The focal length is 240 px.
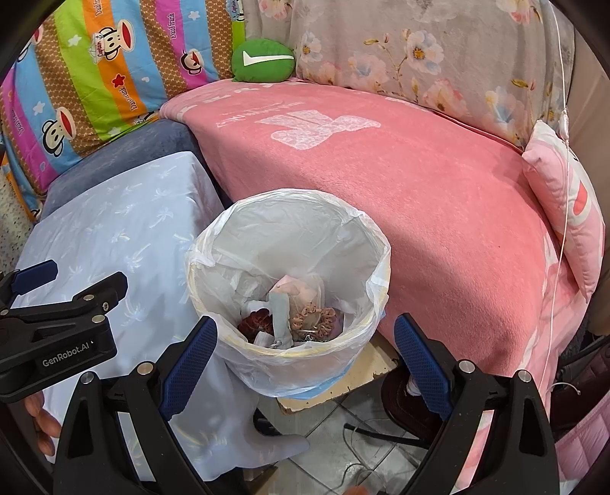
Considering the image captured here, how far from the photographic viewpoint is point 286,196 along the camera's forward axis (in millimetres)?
352

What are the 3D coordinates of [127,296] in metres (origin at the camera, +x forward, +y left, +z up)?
(0.245, 0.239, -0.053)

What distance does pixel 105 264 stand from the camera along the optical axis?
0.275 meters

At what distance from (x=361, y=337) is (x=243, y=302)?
26.2 cm

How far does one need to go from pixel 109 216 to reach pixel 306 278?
43.5 centimetres

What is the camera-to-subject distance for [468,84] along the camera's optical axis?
479mm

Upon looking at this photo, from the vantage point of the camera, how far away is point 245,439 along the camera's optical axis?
6.64 inches

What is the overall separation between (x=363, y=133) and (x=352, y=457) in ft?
3.382

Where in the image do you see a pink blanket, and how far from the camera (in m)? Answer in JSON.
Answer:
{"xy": [419, 183], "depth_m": 0.340}

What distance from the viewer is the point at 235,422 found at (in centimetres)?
17.5

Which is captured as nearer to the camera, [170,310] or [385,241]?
[170,310]

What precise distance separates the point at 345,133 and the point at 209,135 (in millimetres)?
379

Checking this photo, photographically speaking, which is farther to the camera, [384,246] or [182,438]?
[384,246]

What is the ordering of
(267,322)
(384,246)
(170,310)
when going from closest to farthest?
(170,310) < (384,246) < (267,322)

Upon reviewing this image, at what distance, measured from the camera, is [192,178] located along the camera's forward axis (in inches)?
17.03

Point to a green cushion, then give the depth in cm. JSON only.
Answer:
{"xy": [263, 61], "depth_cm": 90.6}

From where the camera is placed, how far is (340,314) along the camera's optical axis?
1.361 feet

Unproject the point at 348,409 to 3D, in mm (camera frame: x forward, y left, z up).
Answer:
(753, -158, -584)

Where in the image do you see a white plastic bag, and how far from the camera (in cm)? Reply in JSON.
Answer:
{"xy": [290, 206], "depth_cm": 36.4}

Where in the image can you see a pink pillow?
(560,202)

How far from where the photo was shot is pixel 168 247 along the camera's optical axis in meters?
0.300
